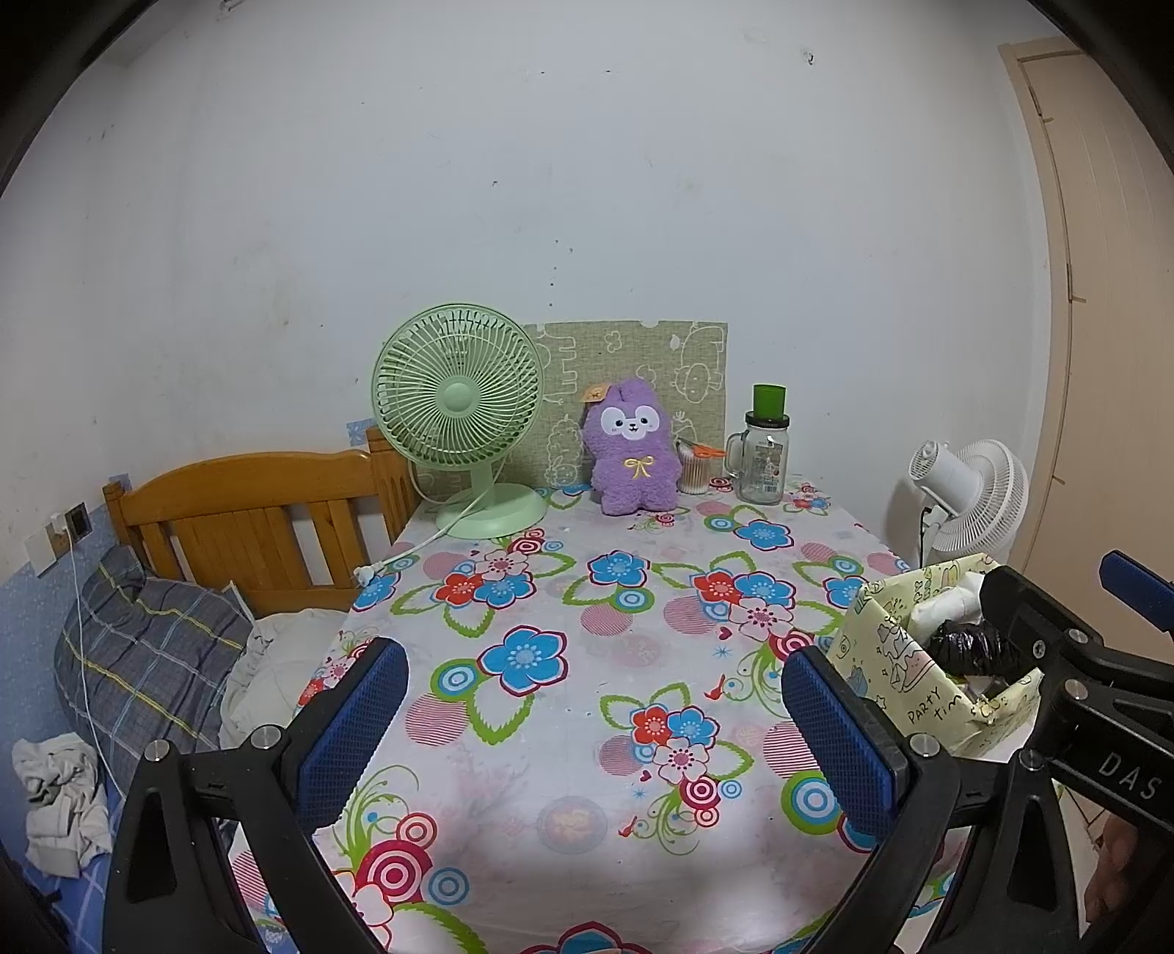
> To set a block down between the green lid and the green desk fan in the image, which side of the green desk fan should it go on, left or right?
Right
> If the green lid is struck on the side facing away from the green desk fan, which way does it get knocked from the camera's view, left or right?
Left
